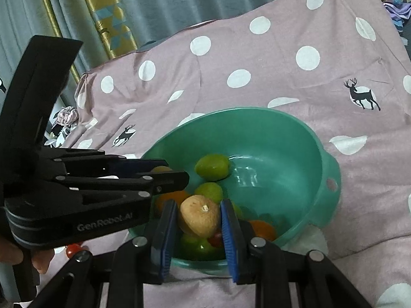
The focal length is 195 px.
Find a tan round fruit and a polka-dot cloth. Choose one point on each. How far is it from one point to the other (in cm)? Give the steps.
Tan round fruit: pixel (200, 215), depth: about 10.6 cm
Polka-dot cloth: pixel (357, 146), depth: about 21.1 cm
Difference in the image plane: about 23.0 cm
Depth difference = 21.1 - 10.6 = 10.5 cm
Distance = sqrt(difference in the image plane^2 + depth difference^2) = sqrt(23.0^2 + 10.5^2) = 25.3 cm
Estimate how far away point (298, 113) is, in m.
0.313
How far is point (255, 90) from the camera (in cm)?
43.9
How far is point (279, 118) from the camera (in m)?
0.214
